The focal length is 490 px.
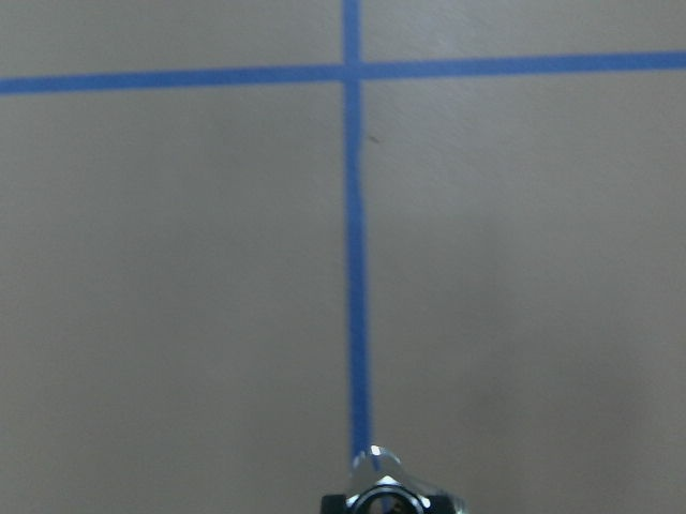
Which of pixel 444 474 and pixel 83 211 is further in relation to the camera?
pixel 83 211

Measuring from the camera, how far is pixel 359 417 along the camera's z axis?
24.8 centimetres

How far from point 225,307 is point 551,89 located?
0.687ft

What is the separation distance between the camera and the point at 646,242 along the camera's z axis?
0.249 metres

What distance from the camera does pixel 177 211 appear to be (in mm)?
266

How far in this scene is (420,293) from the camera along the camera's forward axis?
253 mm

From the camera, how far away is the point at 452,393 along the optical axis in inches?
9.64

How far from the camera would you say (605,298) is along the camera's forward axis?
0.247 metres

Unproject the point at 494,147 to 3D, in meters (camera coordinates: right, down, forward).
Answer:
(0.080, -0.057, 0.261)

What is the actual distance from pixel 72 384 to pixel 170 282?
0.073 metres

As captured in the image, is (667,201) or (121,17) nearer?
(667,201)

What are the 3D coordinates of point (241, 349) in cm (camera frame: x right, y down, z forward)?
(-5.2, 4.9, 25.4)

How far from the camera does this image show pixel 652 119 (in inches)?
10.21

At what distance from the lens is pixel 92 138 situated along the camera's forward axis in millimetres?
277

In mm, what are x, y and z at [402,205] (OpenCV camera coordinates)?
(31, -27, 261)

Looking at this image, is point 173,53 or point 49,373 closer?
point 49,373

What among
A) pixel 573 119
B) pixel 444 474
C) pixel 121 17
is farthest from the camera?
pixel 121 17

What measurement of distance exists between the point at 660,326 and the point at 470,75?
162 millimetres

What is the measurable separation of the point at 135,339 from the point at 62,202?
87mm

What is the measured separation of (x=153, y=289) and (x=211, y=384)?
5.9 centimetres

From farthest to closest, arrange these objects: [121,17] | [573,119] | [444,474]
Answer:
[121,17], [573,119], [444,474]

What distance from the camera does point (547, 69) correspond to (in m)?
0.268

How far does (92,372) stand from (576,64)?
30.5 centimetres
